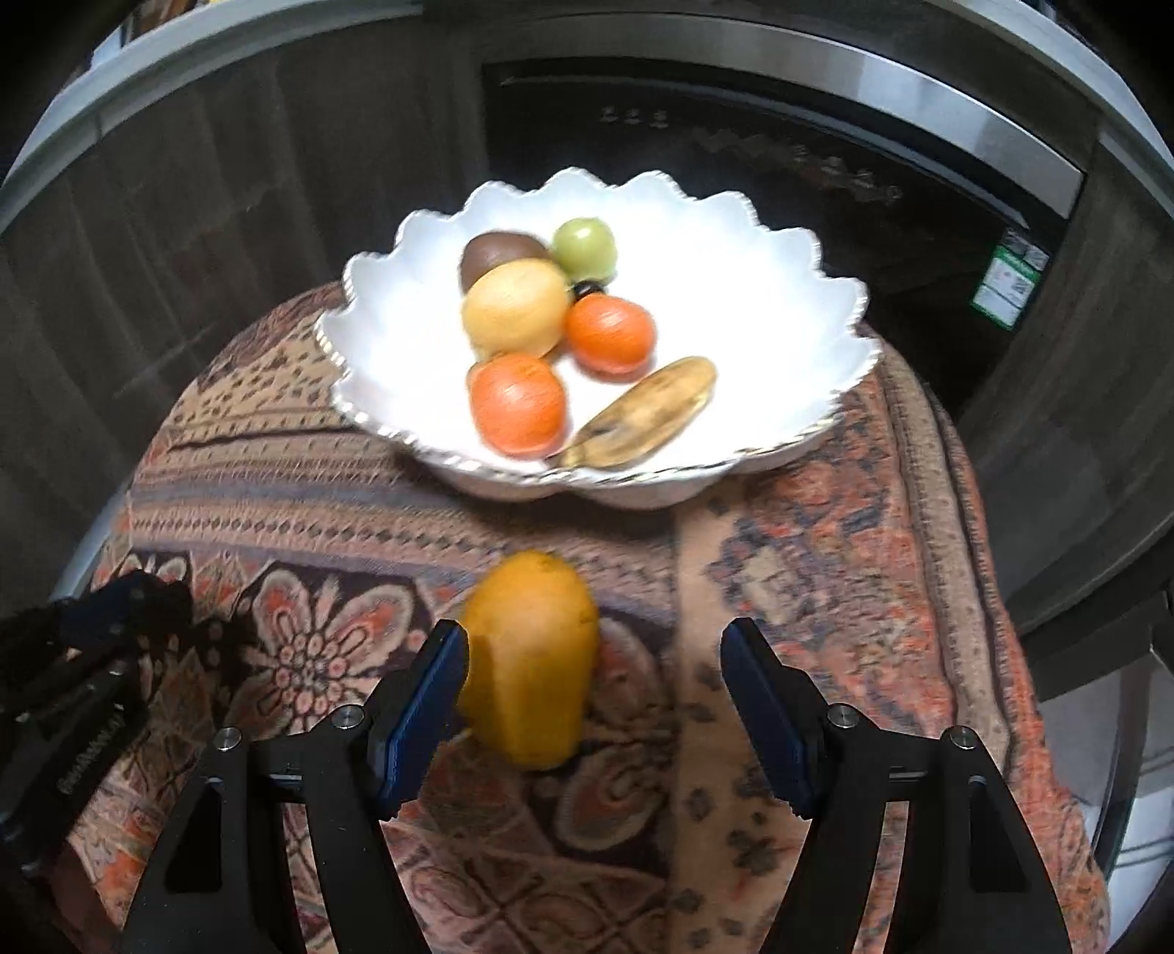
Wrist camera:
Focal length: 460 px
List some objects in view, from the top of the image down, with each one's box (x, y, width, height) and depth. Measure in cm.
- white scalloped bowl: [316, 168, 563, 341], 26.4 cm
- green apple: [551, 218, 66, 65], 26.3 cm
- brown kiwi: [459, 231, 92, 62], 23.3 cm
- yellow lemon: [462, 258, 110, 102], 20.4 cm
- patterned tablecloth: [71, 285, 1037, 669], 18.6 cm
- orange fruit: [564, 293, 92, 82], 21.1 cm
- orange fruit: [467, 353, 100, 104], 18.3 cm
- ripe banana: [549, 357, 168, 112], 18.8 cm
- yellow mango: [459, 551, 140, 218], 14.0 cm

